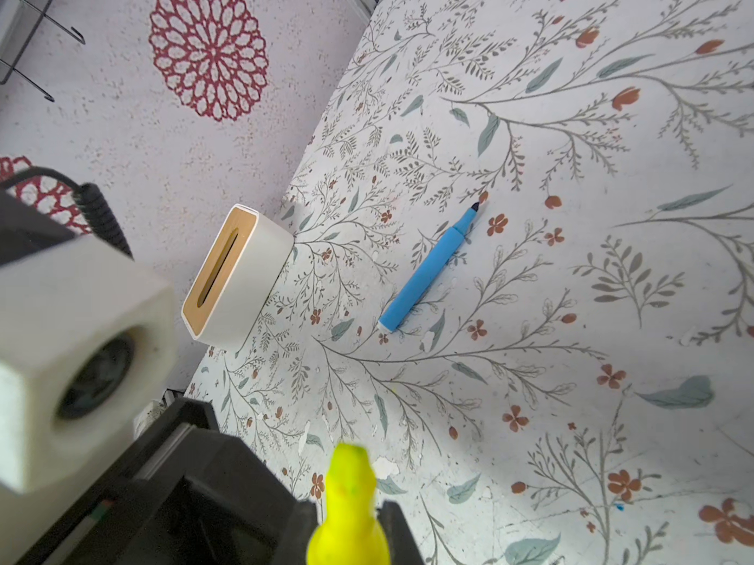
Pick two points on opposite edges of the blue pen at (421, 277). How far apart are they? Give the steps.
Physical span ≈ 12.2 cm
Opposite edges: (383, 330), (478, 203)
Span in the image = √((478 - 383)² + (330 - 203)²) = 159 px
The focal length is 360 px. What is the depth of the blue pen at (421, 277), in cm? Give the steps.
Depth = focal length × physical span / span in the image = 360 × 12.2 / 159 = 27.6 cm
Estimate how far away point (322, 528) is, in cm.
6.5
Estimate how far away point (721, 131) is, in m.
0.195
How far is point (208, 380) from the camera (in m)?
0.542
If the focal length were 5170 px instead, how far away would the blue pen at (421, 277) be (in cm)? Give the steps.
Depth = focal length × physical span / span in the image = 5170 × 12.2 / 159 = 396.7 cm
